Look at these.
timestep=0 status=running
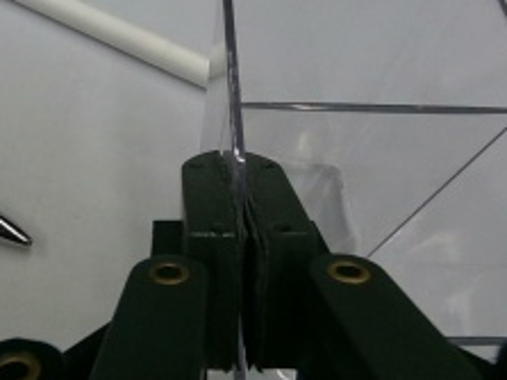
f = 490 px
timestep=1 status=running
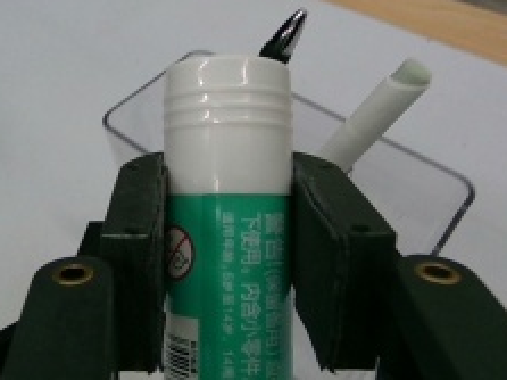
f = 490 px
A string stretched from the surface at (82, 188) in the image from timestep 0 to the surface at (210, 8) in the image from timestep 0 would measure 4.6 inches.
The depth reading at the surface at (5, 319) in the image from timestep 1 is 9.6 inches.
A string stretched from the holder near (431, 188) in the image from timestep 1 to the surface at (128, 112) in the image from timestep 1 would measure 6.9 inches.
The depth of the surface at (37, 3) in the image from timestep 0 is 8.3 inches.
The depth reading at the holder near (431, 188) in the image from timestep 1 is 11.4 inches.
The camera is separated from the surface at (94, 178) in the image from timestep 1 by 12.0 inches.
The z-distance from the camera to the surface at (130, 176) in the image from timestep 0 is 7.4 inches.
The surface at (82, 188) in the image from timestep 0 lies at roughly 7.1 inches from the camera.
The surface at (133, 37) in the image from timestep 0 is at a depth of 8.2 inches.
